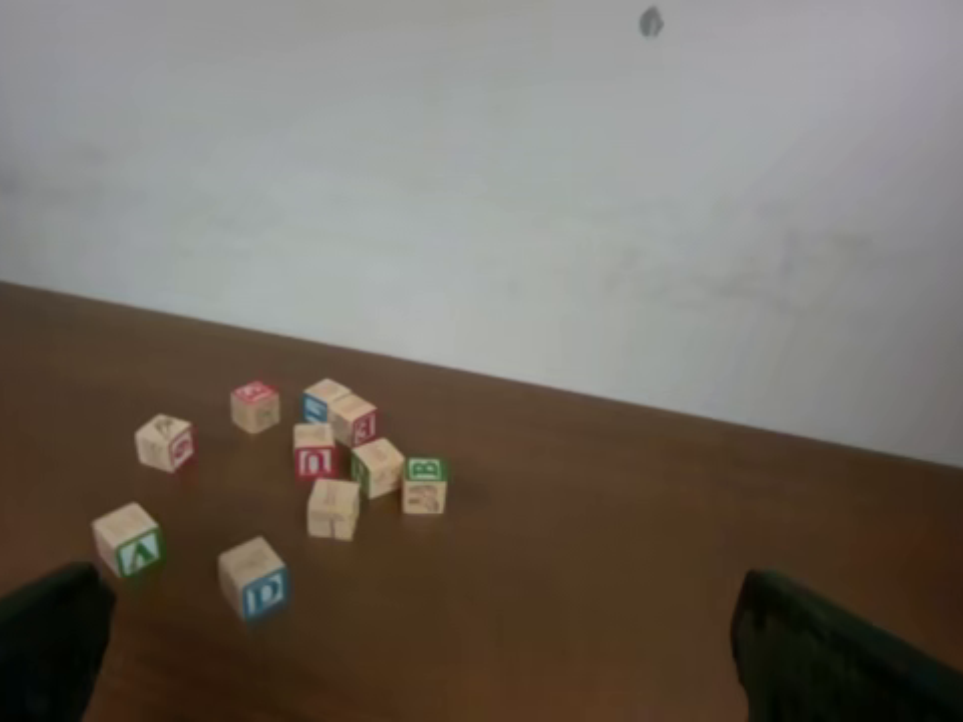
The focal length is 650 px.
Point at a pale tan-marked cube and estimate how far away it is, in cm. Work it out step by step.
Pixel: (255, 400)
Endpoints: (255, 382), (255, 432)
Span in the image = 432 - 382 = 50 px
True span: about 4.3 cm
Distance = focal length * true span / span in the image = 650 * 4.3 / 50 = 55.9 cm
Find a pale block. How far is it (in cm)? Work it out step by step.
Pixel: (376, 458)
Endpoints: (353, 477), (404, 458)
Span in the image = sqrt((404 - 353)^2 + (477 - 458)^2) = 54 px
True span: about 4.2 cm
Distance = focal length * true span / span in the image = 650 * 4.2 / 54 = 50.6 cm
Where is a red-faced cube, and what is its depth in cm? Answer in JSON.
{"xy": [313, 434], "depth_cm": 51.2}
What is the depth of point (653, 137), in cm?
53.5
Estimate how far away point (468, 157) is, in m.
0.584
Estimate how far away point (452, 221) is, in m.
0.615
